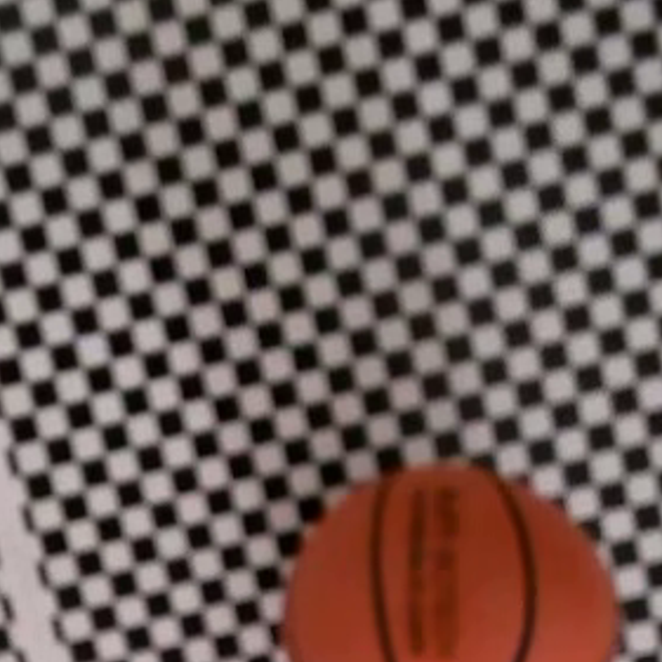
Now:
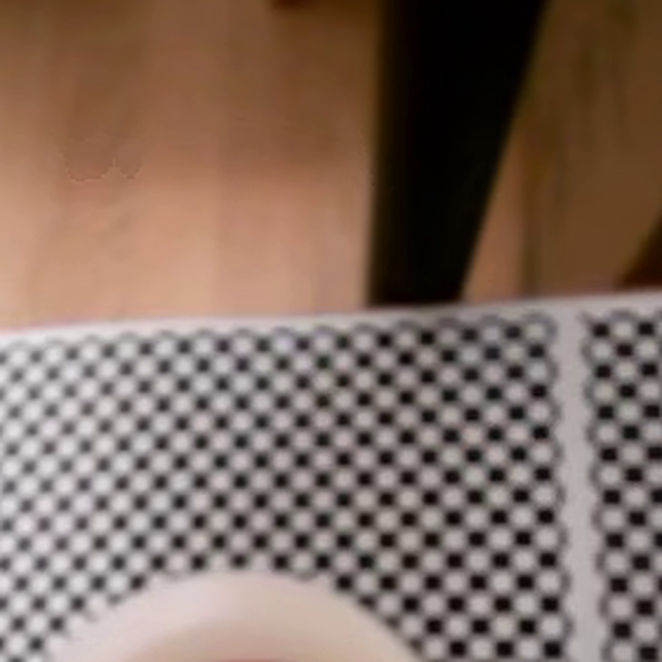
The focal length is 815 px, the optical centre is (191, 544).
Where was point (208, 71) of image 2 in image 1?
out of view
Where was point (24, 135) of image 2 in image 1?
out of view
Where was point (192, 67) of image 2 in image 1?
out of view
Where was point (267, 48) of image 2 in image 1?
out of view
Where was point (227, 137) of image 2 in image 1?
out of view
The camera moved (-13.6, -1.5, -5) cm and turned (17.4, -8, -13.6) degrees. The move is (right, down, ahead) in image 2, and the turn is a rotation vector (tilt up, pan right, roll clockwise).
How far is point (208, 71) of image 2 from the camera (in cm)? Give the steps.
In image 1: out of view, so can't triangulate
Depth by eye ~ 97.2 cm
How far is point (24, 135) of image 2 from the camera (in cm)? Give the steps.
In image 1: out of view, so can't triangulate
Depth by eye ~ 99.3 cm
